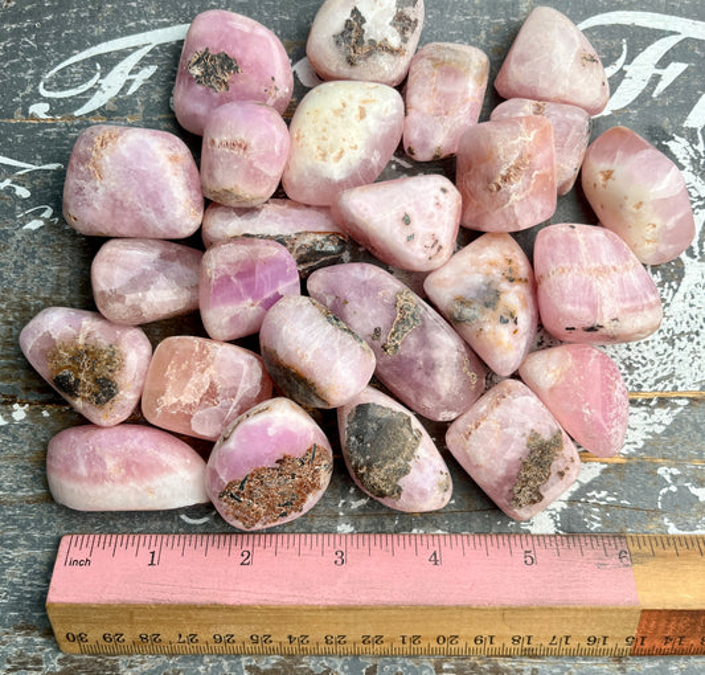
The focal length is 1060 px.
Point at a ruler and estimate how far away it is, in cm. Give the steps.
Pixel: (380, 592)
Endpoints: (52, 592), (703, 597)
Apparent size = √((703 - 52)² + (597 - 592)²) = 651 px
True size ≈ 17.8 cm
Depth = focal length × true size / apparent size = 1060 × 17.8 / 651 = 29.0 cm
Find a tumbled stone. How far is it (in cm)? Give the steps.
Pixel: (402, 339)
Endpoints: (330, 266), (471, 404)
Apparent size = √((471 - 330)² + (404 - 266)²) = 197 px
True size ≈ 5.3 cm
Depth = focal length × true size / apparent size = 1060 × 5.3 / 197 = 28.5 cm
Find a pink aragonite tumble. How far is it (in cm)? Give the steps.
Pixel: (123, 469)
Endpoints: (46, 463), (204, 475)
Apparent size = √((204 - 46)² + (475 - 463)²) = 158 px
True size ≈ 4.3 cm
Depth = focal length × true size / apparent size = 1060 × 4.3 / 158 = 28.8 cm
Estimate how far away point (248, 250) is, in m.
0.282
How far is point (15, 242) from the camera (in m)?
0.301
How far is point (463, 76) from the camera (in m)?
0.294
